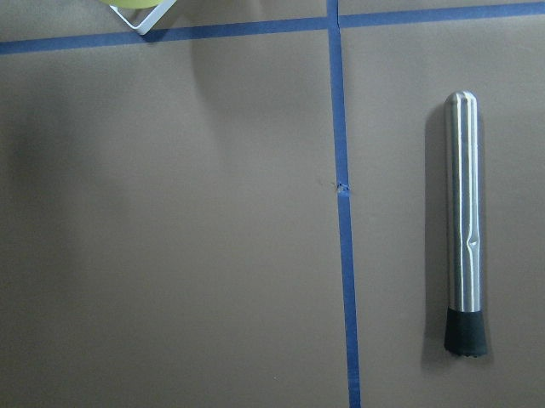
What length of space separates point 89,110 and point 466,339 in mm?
359

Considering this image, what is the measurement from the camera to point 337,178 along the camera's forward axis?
0.330m

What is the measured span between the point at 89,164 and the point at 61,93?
0.203 ft

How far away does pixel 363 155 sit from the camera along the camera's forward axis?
0.328 m

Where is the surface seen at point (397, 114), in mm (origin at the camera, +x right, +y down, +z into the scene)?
(102, -76, 325)

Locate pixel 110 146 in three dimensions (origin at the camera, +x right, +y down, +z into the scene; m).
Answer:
(-0.135, -0.050, 0.329)

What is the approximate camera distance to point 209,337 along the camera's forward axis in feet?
1.120

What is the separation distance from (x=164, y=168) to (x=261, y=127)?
8.8cm

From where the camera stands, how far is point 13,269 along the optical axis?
33.8cm

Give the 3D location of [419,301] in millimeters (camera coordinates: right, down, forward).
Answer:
(125, 81, 337)

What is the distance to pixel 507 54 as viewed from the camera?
0.320 metres

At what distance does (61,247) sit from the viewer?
0.336 metres

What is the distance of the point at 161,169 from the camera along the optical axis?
1.084 feet

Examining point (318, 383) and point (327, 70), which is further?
point (318, 383)

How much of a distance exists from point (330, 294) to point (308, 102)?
0.533ft

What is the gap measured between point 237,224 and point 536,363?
0.285 m

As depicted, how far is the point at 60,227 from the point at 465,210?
1.095 ft

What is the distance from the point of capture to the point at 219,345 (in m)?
0.342

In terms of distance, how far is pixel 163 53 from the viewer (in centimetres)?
32.3
